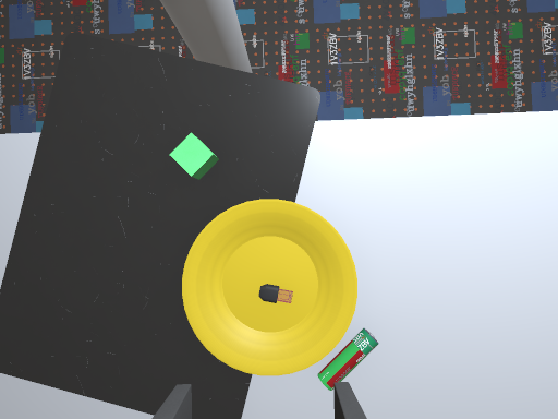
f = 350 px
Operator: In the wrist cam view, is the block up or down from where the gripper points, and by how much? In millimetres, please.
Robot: 141 up
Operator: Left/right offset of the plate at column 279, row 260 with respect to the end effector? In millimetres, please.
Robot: 5 to the right
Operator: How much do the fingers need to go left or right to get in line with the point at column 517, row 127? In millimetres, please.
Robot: 262 to the right
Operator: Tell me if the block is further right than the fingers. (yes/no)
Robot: no
